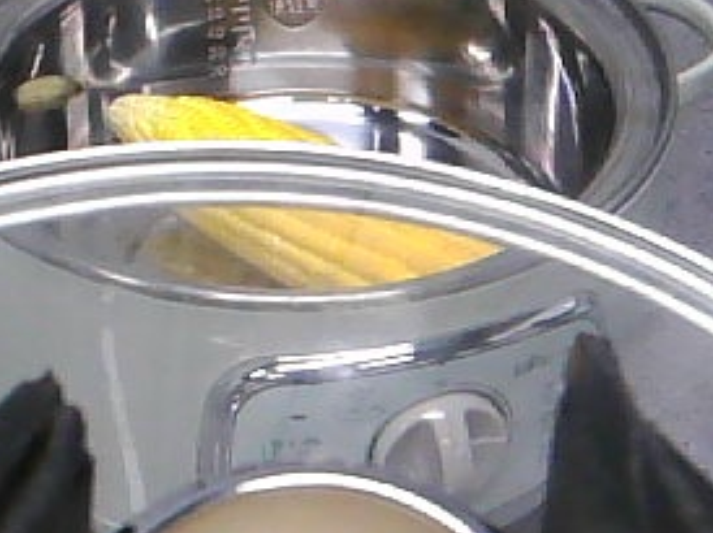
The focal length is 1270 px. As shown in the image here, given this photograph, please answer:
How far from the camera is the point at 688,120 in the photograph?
610 millimetres

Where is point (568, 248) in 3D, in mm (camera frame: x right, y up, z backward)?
(32, 3, -192)

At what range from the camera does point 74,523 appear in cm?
11.4

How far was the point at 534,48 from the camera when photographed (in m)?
0.452

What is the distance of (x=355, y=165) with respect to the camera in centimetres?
20.0

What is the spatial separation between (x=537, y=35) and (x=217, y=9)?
0.128m

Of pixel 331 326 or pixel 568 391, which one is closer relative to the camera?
pixel 568 391

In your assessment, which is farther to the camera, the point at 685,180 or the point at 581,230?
the point at 685,180

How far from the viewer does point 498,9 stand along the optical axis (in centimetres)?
46.6

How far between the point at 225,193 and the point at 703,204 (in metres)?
0.406

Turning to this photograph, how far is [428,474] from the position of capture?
344mm

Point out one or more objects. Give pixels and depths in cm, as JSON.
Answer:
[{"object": "pot", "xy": [110, 378], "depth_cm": 37.3}]

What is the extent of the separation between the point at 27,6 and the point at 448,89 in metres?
0.162

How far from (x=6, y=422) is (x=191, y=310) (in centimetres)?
21.1

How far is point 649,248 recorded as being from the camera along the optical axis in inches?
7.47

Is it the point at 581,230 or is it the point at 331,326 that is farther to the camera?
the point at 331,326

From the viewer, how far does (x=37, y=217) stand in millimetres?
181

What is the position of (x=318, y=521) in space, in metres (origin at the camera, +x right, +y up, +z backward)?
(-0.003, -0.021, -0.107)
